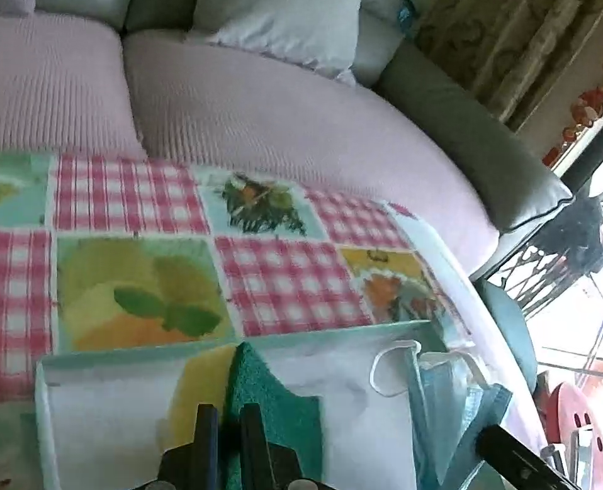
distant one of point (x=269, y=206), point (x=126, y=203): point (x=269, y=206)
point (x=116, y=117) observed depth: 40.1 cm
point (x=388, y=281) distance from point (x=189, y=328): 21.6 cm
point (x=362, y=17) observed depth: 100.0 cm
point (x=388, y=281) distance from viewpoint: 38.0 cm
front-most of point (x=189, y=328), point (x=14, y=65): point (x=189, y=328)
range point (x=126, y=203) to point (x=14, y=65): 31.9 cm
